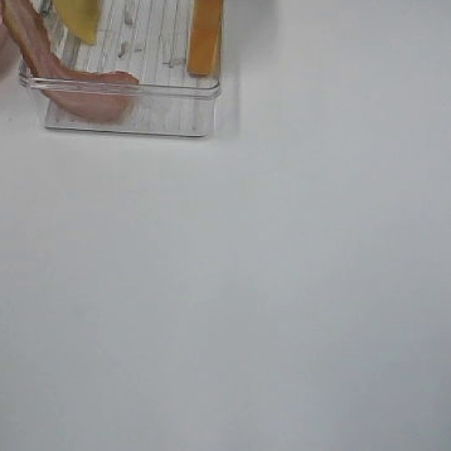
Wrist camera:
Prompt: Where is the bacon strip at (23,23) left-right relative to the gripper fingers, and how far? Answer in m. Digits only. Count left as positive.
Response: 0.119

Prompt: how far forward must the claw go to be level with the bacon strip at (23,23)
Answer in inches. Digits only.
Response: 13.1

